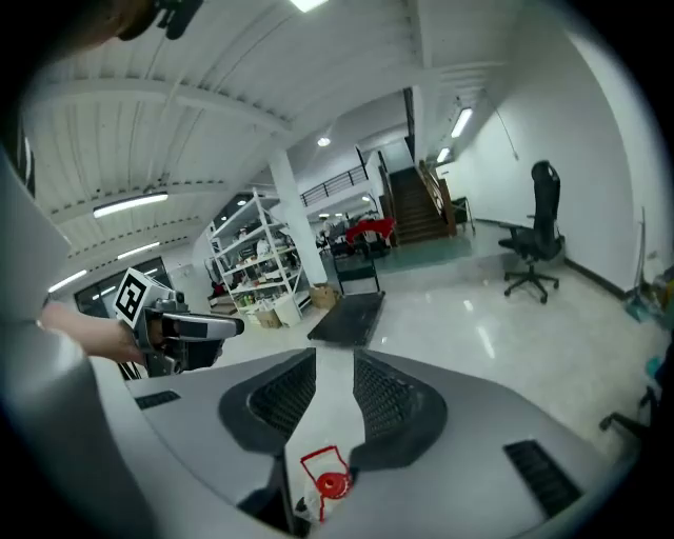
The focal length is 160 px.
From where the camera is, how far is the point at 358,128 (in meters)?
5.285

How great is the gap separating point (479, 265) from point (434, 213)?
2.861 m

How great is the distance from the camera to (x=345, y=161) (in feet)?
23.293

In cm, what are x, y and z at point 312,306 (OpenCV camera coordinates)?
(-35.5, 54.9, 257.4)

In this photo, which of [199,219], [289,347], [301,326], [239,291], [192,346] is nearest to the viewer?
[192,346]

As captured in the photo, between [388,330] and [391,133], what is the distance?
29.524 feet

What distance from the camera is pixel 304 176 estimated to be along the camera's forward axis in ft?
25.971

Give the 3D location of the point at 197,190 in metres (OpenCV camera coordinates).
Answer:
(-2.607, -1.603, 2.278)

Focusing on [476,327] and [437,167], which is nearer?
[476,327]

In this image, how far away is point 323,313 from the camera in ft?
7.417

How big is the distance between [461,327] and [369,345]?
816mm

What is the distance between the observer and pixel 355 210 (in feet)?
28.474

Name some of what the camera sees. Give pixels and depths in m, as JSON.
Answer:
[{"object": "cart", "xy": [347, 313], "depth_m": 1.690}]

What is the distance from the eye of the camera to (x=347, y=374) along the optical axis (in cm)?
110.9

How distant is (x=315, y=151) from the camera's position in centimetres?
633.0

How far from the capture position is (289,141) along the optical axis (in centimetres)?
200.1

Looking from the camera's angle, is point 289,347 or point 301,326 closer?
point 289,347

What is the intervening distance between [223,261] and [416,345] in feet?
22.421
